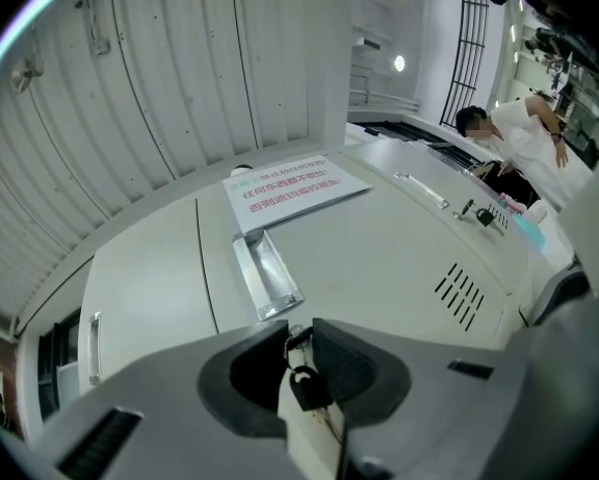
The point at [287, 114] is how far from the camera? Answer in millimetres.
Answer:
1136 mm
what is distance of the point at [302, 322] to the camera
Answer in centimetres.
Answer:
13.1 cm
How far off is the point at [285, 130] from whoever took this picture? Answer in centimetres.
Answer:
124.4 cm
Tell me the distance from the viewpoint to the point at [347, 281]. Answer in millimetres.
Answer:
152 mm
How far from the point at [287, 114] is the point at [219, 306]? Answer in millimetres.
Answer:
1514 mm
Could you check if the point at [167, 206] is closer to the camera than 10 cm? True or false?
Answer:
False
